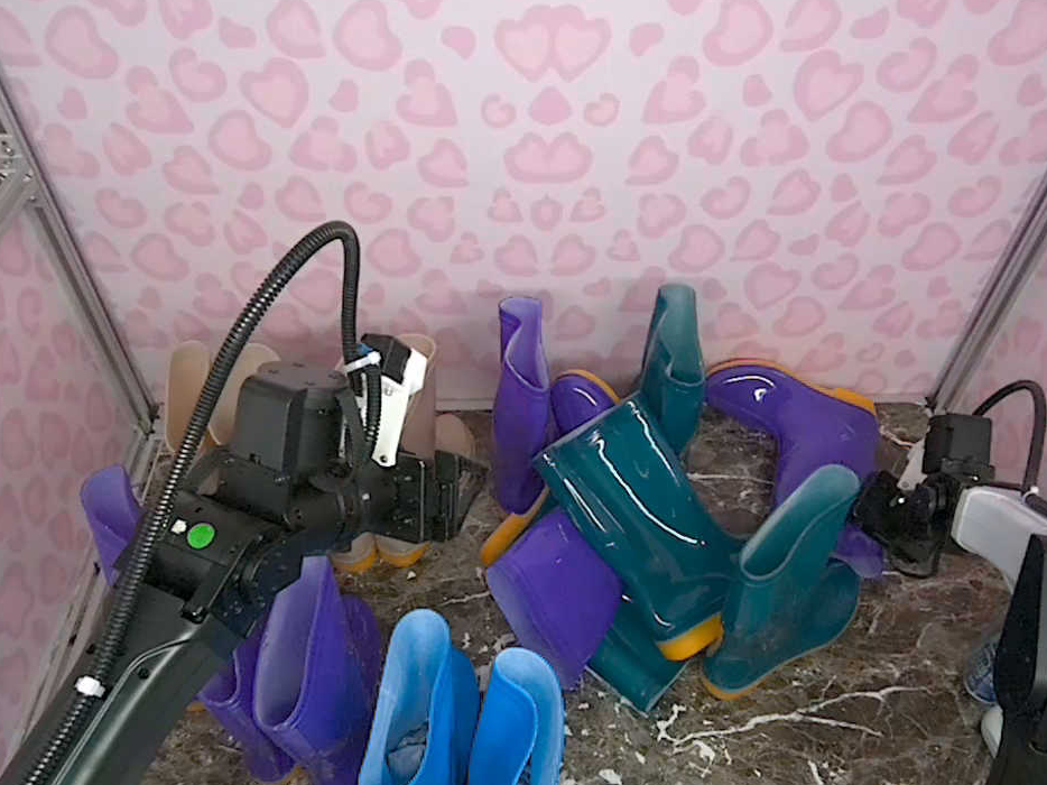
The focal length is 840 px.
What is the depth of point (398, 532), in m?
0.619
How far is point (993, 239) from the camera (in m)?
1.066
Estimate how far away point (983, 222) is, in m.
1.050
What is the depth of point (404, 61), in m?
0.905
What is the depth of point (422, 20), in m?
0.875
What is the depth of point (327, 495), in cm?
55.9
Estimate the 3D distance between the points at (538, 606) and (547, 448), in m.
0.176
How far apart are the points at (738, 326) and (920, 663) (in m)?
0.495
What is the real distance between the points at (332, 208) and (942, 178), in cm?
73.6
